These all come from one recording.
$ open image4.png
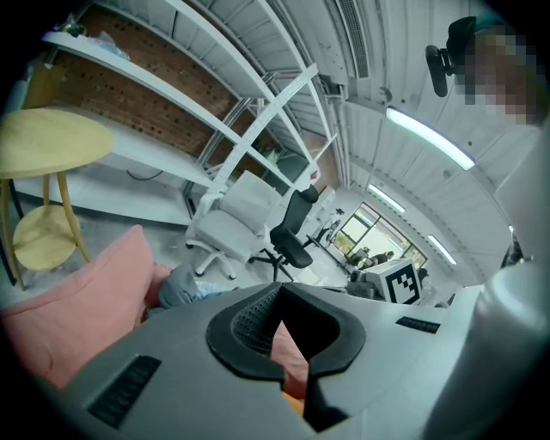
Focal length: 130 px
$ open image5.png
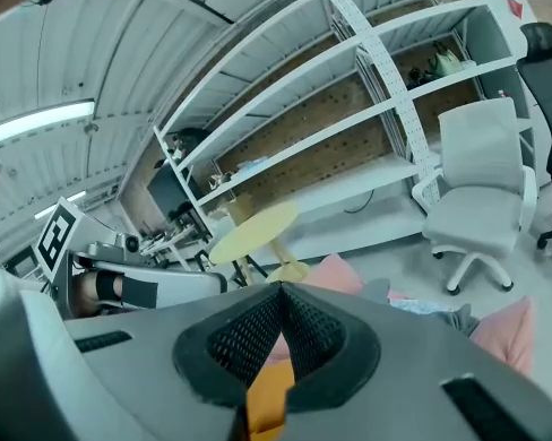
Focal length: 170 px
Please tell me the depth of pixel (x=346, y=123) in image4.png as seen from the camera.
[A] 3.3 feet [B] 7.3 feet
B
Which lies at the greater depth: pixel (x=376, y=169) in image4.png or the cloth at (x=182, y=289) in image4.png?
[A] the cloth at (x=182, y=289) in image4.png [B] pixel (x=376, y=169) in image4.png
B
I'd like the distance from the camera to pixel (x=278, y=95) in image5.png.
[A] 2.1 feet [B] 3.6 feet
B
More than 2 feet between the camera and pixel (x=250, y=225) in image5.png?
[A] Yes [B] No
A
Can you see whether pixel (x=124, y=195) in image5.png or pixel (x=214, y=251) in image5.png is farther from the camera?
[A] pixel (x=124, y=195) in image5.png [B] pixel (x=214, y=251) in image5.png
A
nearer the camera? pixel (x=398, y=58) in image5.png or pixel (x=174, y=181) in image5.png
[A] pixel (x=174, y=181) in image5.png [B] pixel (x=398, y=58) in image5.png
B
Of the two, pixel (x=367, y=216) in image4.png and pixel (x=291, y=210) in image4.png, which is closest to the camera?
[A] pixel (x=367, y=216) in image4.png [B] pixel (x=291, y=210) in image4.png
B
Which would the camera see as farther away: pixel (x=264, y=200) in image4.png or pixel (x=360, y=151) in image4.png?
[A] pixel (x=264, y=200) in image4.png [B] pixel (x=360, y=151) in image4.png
B
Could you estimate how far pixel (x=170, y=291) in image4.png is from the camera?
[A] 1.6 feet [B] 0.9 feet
B
